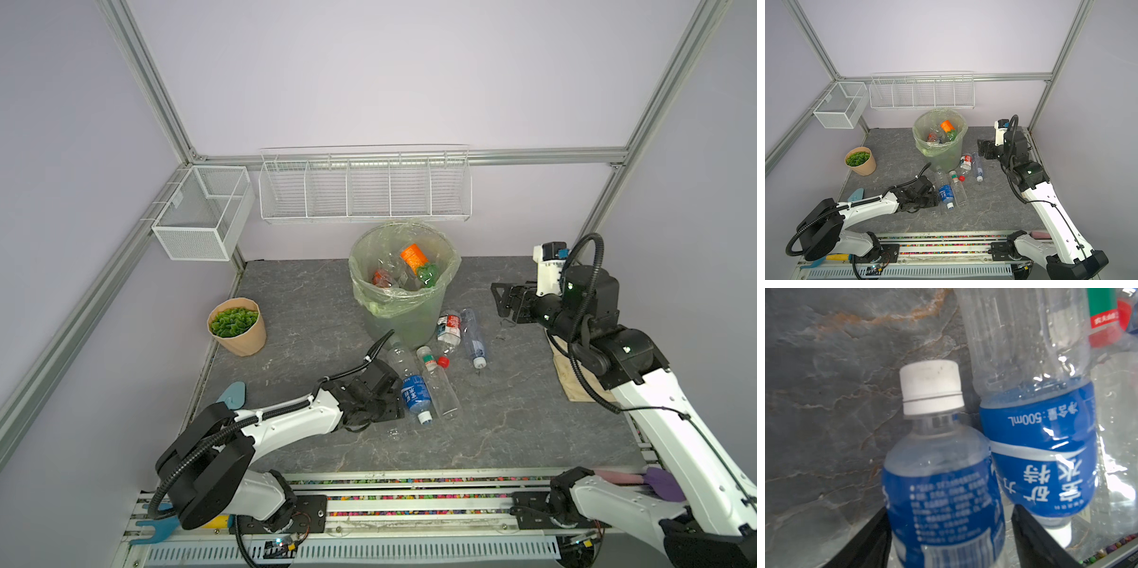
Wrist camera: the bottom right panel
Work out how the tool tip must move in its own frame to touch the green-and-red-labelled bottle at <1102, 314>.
Right: 10.6 cm, up: 10.3 cm, forward: 6.4 cm
